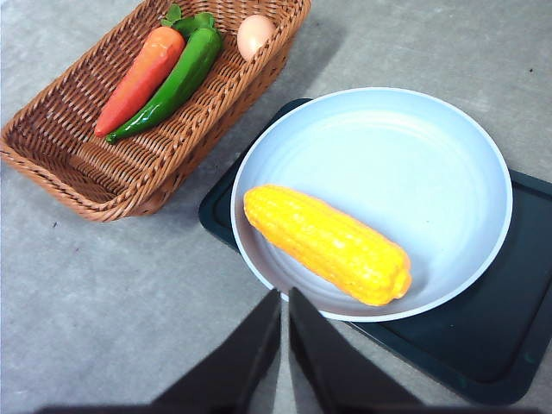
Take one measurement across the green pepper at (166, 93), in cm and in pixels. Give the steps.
Physical span ≈ 13.7 cm
Edge pixels: (134, 133), (217, 31)
Apparent span = √((217 − 134)² + (133 − 31)²) = 132 px
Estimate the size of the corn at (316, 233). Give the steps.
Physical span ≈ 13.1 cm
Edge pixels: (247, 190), (406, 290)
Apparent span = √((406 − 247)² + (290 − 190)²) = 188 px
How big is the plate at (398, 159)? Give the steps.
Physical span ≈ 19.4 cm
Edge pixels: (230, 204), (511, 204)
Apparent span = 511 − 230 = 281 px
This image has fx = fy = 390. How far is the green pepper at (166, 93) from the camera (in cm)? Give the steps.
Depth = focal length × physical span / apparent span = 390 × 13.7 / 132 = 40.5 cm
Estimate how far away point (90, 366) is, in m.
0.29
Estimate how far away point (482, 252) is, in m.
0.25
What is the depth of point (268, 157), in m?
0.33
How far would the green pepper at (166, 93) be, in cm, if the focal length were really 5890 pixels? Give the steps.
Depth = focal length × physical span / apparent span = 5890 × 13.7 / 132 = 611.3 cm
